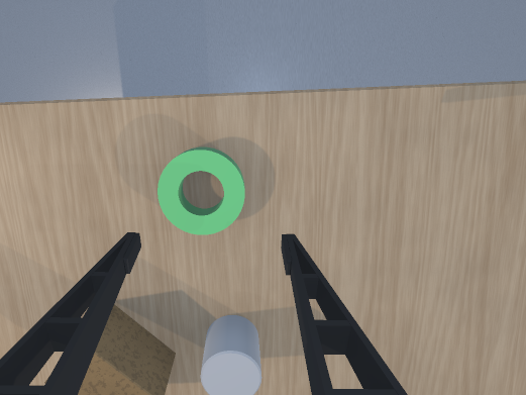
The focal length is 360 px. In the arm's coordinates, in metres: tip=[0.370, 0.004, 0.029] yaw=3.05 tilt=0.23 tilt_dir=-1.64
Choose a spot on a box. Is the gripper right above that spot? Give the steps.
Box: at (125, 375)
Where the gripper would land: (224, 181)
Gap right in the image ≈ -0.067 m
Gap up in the image ≈ -0.129 m
Image right, in the arm's axes = (cos(yaw), sin(yaw)) = (cos(3.05), sin(3.05)) = (-0.996, 0.091)
Image up, in the arm's axes = (-sin(yaw), cos(yaw)) = (-0.091, -0.996)
Move = gap right · image right + gap up · image up = -0.067 · (-0.996, 0.091) + (-0.129) · (-0.091, -0.996) = (0.078, 0.122) m
New position = tip + move = (0.370, 0.004) + (0.078, 0.122) = (0.448, 0.126) m
Length of the move = √(0.078² + 0.122²) = 0.145 m
Lined up (within 0.02 m)? 0.145 ≥ 0.02, so no
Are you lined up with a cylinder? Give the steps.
Cylinder: at (231, 360)
Where the gripper would land: (224, 181)
Gap right in the image ≈ 0.006 m
Gap up in the image ≈ -0.120 m
Image right, in the arm's axes = (cos(yaw), sin(yaw)) = (cos(3.05), sin(3.05)) = (-0.996, 0.091)
Image up, in the arm's axes = (-sin(yaw), cos(yaw)) = (-0.091, -0.996)
Move = gap right · image right + gap up · image up = 0.006 · (-0.996, 0.091) + (-0.120) · (-0.091, -0.996) = (0.005, 0.120) m
New position = tip + move = (0.370, 0.004) + (0.005, 0.120) = (0.375, 0.124) m
Length of the move = √(0.005² + 0.120²) = 0.120 m
Lined up (within 0.02 m)? 0.120 ≥ 0.02, so no
